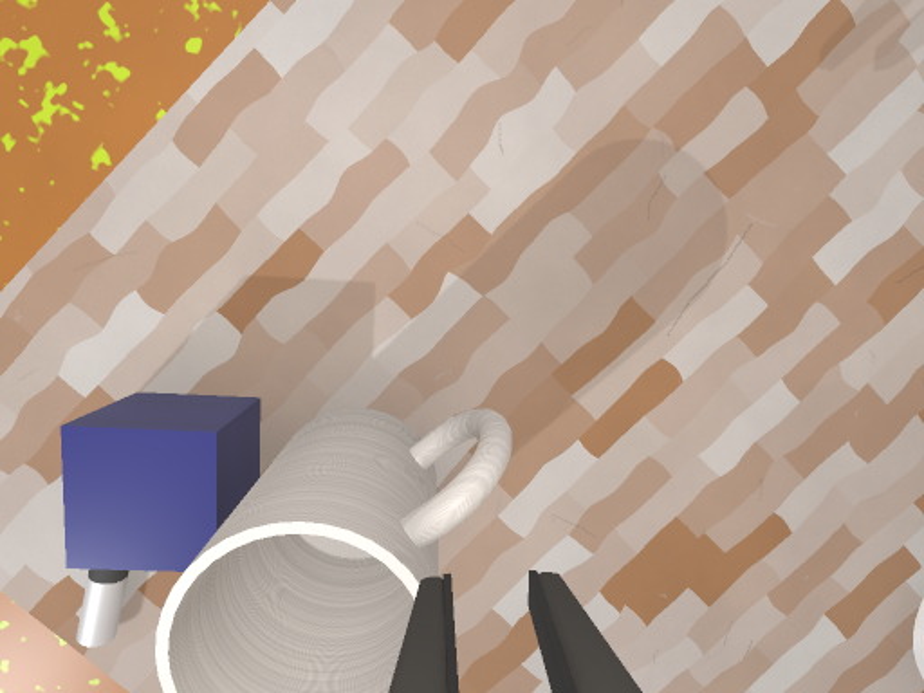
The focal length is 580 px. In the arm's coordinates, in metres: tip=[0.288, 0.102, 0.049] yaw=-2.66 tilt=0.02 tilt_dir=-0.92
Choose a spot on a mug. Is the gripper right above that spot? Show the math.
Mug: pixel (323, 585)
Spot straight below the gripper: (473, 496)
Offset right in the image: about -0.054 m
Offset up in the image: about -0.061 m
Image right, in the arm's axes = (cos(yaw), sin(yaw)) = (cos(-2.66), sin(-2.66)) = (-0.886, -0.463)
Image up, in the arm's axes = (-sin(yaw), cos(yaw)) = (0.463, -0.886)
Move = offset right * image right + offset up * image up = -0.054 * (-0.886, -0.463) + (-0.061) * (0.463, -0.886) = (0.020, 0.079) m
Target = tip + move = (0.288, 0.102) + (0.020, 0.079) = (0.308, 0.181) m
Distance to move = sqrt(0.020^2 + 0.079^2) = 0.081 m
Lined up (within 0.02 m)? 0.081 >= 0.02, so no
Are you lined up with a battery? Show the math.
Battery: pixel (101, 607)
Spot straight below the gripper: (473, 496)
Offset right in the image: about -0.145 m
Offset up in the image: about -0.074 m
Image right, in the arm's axes = (cos(yaw), sin(yaw)) = (cos(-2.66), sin(-2.66)) = (-0.886, -0.463)
Image up, in the arm's axes = (-sin(yaw), cos(yaw)) = (0.463, -0.886)
Move = offset right * image right + offset up * image up = -0.145 * (-0.886, -0.463) + (-0.074) * (0.463, -0.886) = (0.094, 0.133) m
Target = tip + move = (0.288, 0.102) + (0.094, 0.133) = (0.382, 0.235) m
Distance to move = sqrt(0.094^2 + 0.133^2) = 0.163 m
Lined up (within 0.02 m)? 0.163 >= 0.02, so no
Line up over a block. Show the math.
Block: pixel (156, 479)
Spot straight below the gripper: (473, 496)
Offset right in the image: about -0.103 m
Offset up in the image: about -0.008 m (measured parallel to the ground, though from here the point appears above the landing spot)
Image right, in the arm's axes = (cos(yaw), sin(yaw)) = (cos(-2.66), sin(-2.66)) = (-0.886, -0.463)
Image up, in the arm's axes = (-sin(yaw), cos(yaw)) = (0.463, -0.886)
Move = offset right * image right + offset up * image up = -0.103 * (-0.886, -0.463) + (-0.008) * (0.463, -0.886) = (0.088, 0.055) m
Target = tip + move = (0.288, 0.102) + (0.088, 0.055) = (0.376, 0.157) m
Distance to move = sqrt(0.088^2 + 0.055^2) = 0.104 m
Lined up to begin with (within 0.02 m)? 0.104 >= 0.02, so no
